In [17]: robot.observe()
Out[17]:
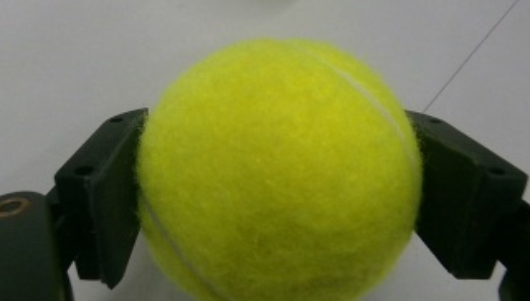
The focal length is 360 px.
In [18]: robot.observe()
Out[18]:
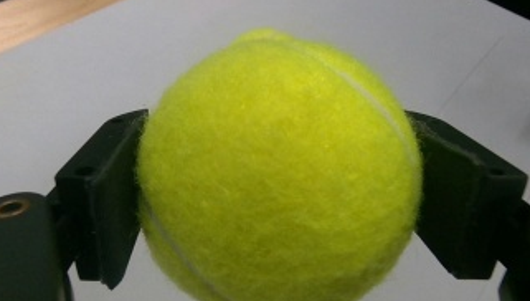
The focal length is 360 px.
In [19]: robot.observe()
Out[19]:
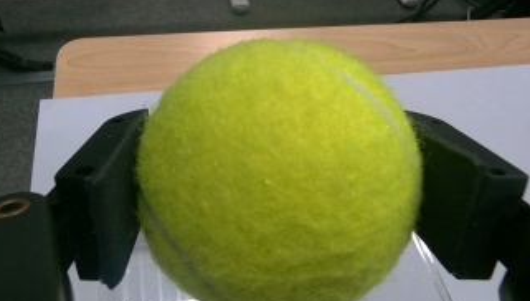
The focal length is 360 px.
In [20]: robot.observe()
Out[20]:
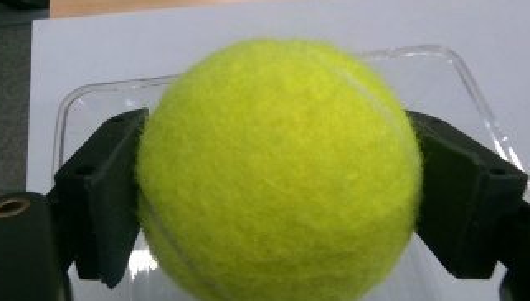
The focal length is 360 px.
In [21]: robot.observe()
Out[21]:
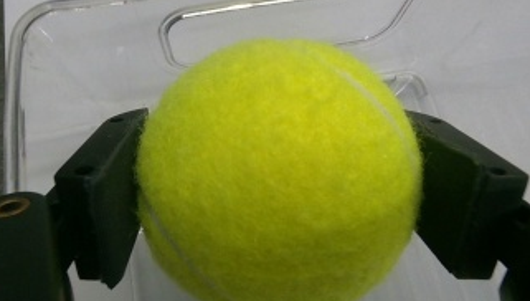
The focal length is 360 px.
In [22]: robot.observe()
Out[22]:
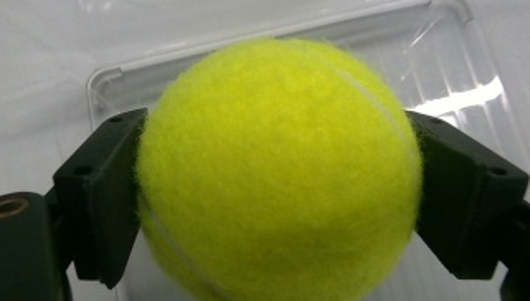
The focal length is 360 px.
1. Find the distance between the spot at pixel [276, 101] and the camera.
roughly 7.8 cm
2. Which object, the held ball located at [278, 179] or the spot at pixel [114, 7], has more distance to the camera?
the spot at pixel [114, 7]
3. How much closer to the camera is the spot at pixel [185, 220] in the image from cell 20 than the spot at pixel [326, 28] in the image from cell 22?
6.3 cm
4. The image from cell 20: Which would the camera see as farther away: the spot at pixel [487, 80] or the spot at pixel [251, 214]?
the spot at pixel [487, 80]
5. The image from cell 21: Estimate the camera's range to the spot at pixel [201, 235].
roughly 7.8 cm
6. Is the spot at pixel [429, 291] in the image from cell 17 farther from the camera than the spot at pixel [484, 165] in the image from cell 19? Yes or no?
yes
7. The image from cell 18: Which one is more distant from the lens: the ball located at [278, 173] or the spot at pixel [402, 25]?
the spot at pixel [402, 25]
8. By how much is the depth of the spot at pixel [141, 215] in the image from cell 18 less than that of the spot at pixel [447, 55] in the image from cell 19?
33.6 cm
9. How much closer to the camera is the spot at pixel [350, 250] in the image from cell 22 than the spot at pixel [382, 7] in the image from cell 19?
164.4 cm
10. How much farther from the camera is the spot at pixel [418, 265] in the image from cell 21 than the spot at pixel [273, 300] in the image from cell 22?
7.2 cm
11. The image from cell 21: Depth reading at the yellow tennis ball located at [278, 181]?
roughly 7.4 cm
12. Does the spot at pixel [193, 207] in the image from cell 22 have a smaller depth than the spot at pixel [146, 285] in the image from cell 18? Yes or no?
yes
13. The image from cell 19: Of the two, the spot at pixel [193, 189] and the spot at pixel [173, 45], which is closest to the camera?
the spot at pixel [193, 189]
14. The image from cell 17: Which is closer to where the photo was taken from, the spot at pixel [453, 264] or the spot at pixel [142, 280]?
the spot at pixel [453, 264]
